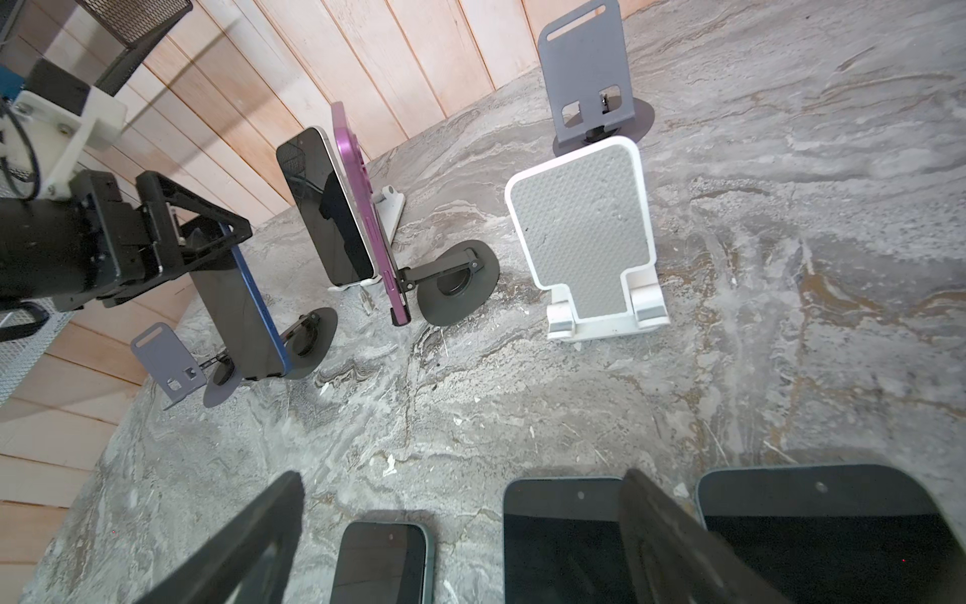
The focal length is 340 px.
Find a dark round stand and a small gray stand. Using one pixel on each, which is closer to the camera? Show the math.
Dark round stand: at (458, 292), depth ≈ 29.8 cm
Small gray stand: at (585, 66), depth ≈ 25.4 cm
Depths: 25.4 < 29.8
Closer: small gray stand
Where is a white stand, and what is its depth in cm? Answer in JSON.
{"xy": [387, 198], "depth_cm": 42.7}
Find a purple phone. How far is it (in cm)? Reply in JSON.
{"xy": [350, 154], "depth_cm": 18.4}
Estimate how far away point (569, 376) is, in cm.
21.2
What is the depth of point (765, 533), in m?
0.132
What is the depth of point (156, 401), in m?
0.511
